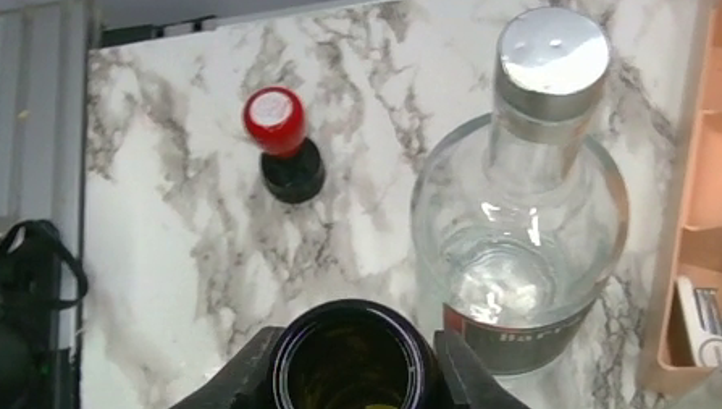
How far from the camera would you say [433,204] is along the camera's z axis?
0.919 ft

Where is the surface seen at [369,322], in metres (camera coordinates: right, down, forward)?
(0.002, 0.021, 0.121)

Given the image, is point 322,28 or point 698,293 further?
point 322,28

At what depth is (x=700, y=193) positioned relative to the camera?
1.324 feet

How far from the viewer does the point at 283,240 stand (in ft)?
1.458

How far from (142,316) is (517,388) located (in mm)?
229

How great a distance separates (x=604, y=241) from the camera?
276 millimetres

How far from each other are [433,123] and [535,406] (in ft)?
0.647

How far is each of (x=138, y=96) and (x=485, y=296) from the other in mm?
329

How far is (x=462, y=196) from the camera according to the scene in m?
0.270

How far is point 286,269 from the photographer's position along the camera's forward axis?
43.5 cm

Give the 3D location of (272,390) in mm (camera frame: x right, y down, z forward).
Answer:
(-15, 31, 117)

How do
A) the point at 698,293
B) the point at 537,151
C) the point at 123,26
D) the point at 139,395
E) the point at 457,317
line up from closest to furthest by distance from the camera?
1. the point at 537,151
2. the point at 457,317
3. the point at 698,293
4. the point at 139,395
5. the point at 123,26

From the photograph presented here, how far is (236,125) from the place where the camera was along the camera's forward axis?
490mm

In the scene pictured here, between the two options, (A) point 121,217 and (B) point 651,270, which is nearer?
(B) point 651,270

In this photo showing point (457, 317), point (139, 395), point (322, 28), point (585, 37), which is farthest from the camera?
point (322, 28)

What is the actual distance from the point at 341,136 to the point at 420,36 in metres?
0.099

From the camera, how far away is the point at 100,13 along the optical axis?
1.855 feet

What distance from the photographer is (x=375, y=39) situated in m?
0.514

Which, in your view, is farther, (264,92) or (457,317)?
(264,92)

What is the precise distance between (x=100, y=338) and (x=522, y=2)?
36.9 cm

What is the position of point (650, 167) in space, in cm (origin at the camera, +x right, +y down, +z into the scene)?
(18.6, -2.4, 44.4)

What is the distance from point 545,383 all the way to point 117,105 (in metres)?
0.347
